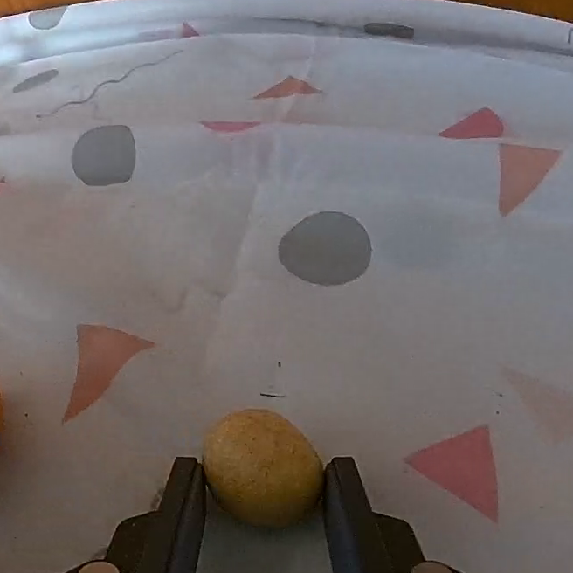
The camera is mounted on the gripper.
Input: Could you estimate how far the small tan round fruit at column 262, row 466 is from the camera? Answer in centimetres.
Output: 11.1 cm
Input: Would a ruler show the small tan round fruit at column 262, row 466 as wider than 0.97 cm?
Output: yes
